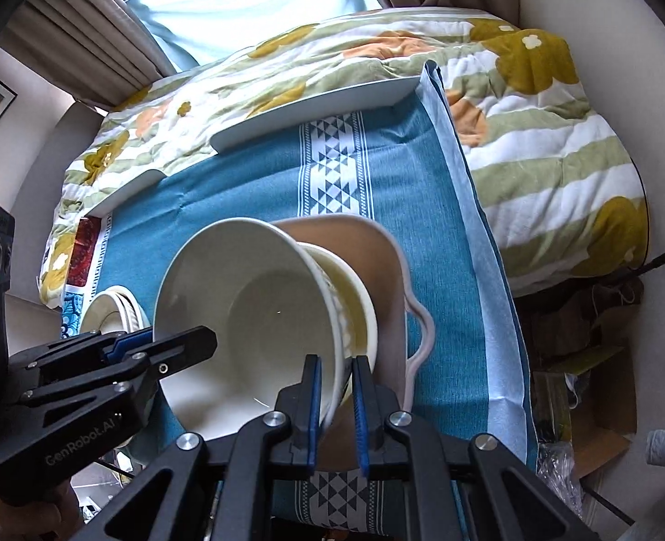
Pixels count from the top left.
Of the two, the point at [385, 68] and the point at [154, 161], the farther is the point at [154, 161].
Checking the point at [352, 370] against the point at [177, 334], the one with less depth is the point at [352, 370].
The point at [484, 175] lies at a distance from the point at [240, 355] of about 435mm.
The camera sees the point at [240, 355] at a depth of 156mm.
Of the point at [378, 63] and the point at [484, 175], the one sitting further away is the point at [378, 63].
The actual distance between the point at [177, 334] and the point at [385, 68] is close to 646mm.
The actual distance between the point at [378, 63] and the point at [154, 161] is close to 759mm.
